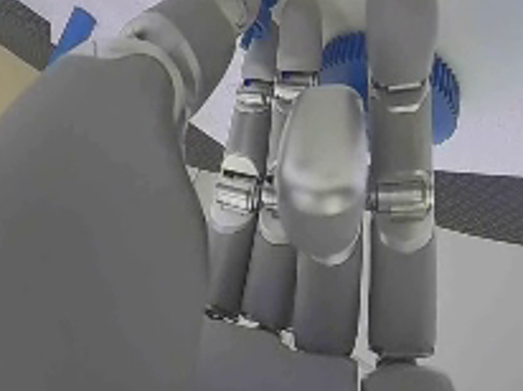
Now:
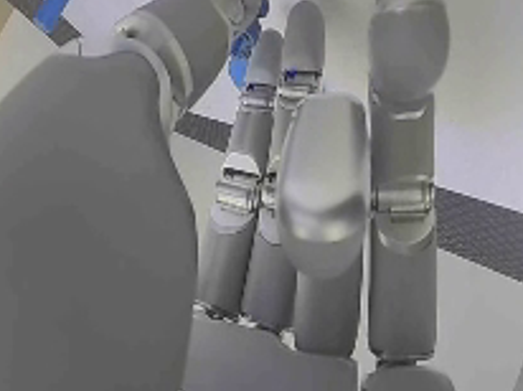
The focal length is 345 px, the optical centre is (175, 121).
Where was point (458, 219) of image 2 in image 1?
out of view
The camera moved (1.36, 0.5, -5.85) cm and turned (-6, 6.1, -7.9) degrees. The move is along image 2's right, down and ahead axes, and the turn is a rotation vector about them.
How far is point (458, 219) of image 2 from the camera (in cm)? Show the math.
Match in image 1: out of view, so can't triangulate
Depth by eye ≈ 19.0 cm
